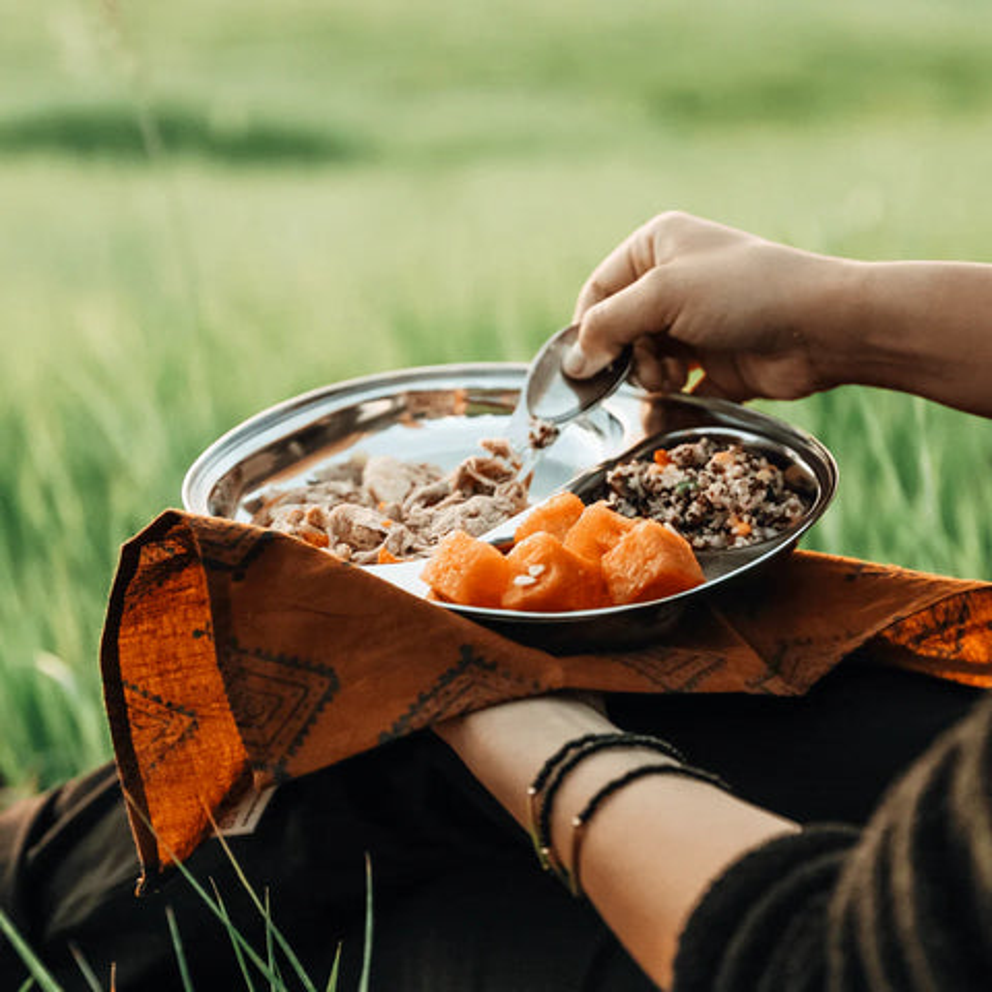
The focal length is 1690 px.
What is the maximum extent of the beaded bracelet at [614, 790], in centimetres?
5.2 cm.

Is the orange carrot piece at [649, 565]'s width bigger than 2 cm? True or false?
True.

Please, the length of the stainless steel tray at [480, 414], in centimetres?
27.1 cm.

